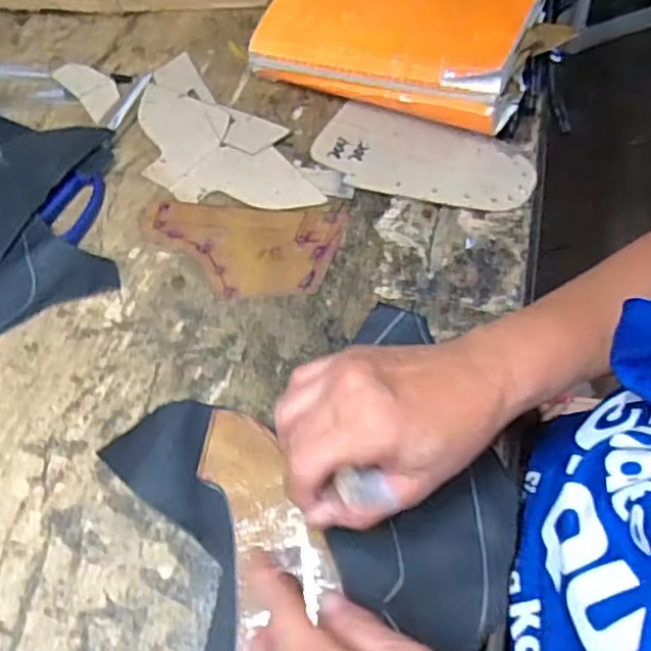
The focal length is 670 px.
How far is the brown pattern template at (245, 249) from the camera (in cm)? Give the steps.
Edges: (144, 225), (343, 235)
Actual size ~ 13.7 cm
Size in pixels = sqrt((343 - 144)**2 + (235 - 225)**2) = 199 px
Distance from the camera = focal length * actual size / size in pixels = 670 * 13.7 / 199 = 46.1 cm
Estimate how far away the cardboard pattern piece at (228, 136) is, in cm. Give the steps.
Edges: (154, 74), (325, 203)
Actual size ~ 16.4 cm
Size in pixels = sqrt((325 - 154)**2 + (203 - 74)**2) = 214 px
Distance from the camera = focal length * actual size / size in pixels = 670 * 16.4 / 214 = 51.3 cm
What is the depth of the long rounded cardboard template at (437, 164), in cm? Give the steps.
Edges: (316, 136), (532, 193)
Actual size ~ 16.3 cm
Size in pixels = sqrt((532 - 316)**2 + (193 - 136)**2) = 223 px
Distance from the camera = focal length * actual size / size in pixels = 670 * 16.3 / 223 = 49.0 cm
